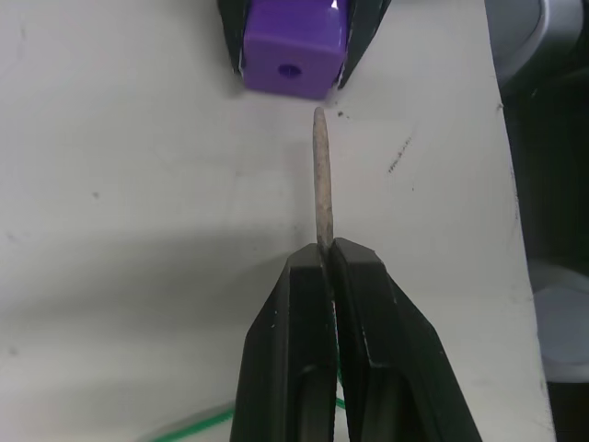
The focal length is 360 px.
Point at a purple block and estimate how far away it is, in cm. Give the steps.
Pixel: (295, 37)
Edge pixels: (243, 49), (345, 49)
Apparent span = 345 − 243 = 102 px
Physical span ≈ 3.0 cm
Depth = focal length × physical span / apparent span = 360 × 3.0 / 102 = 10.6 cm
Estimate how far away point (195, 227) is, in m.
0.115
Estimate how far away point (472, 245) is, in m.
0.127
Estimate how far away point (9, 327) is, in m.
0.105
